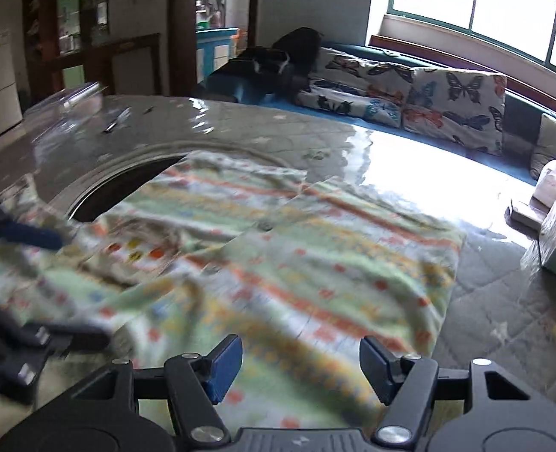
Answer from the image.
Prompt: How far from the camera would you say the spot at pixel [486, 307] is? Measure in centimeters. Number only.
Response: 22

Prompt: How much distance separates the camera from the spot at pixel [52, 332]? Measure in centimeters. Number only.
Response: 12

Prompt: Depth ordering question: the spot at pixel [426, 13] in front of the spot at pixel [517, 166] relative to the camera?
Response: No

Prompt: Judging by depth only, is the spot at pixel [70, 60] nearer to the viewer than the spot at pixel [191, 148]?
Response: No

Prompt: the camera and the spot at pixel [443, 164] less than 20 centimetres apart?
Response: No

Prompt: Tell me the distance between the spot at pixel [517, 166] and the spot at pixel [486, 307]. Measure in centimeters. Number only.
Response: 165

